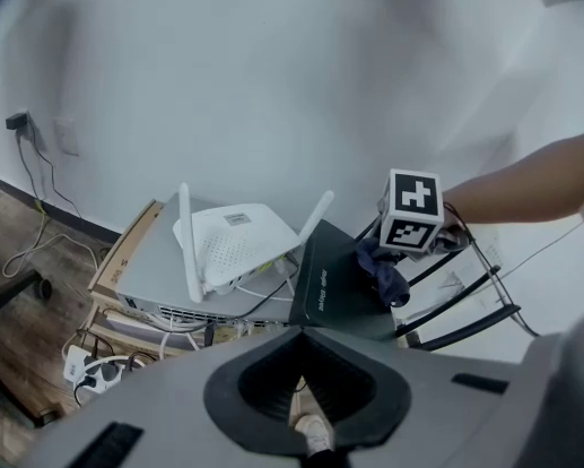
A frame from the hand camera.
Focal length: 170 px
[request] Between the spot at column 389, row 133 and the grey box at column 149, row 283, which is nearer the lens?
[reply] I'd say the grey box at column 149, row 283.
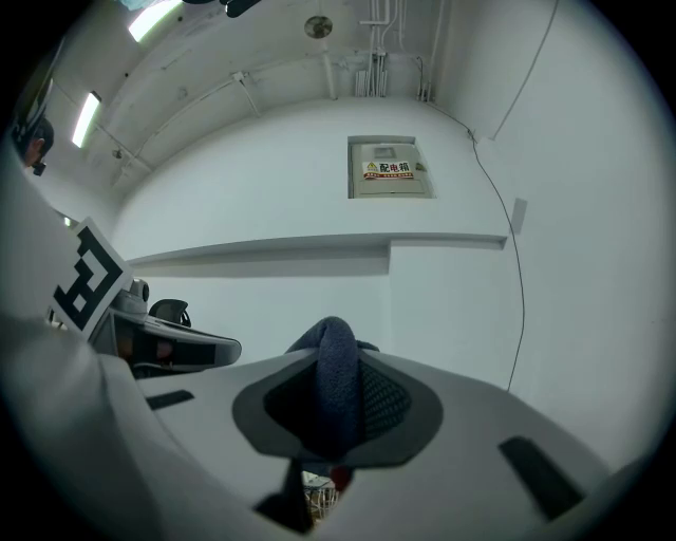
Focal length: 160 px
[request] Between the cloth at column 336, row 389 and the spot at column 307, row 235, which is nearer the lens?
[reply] I'd say the cloth at column 336, row 389.
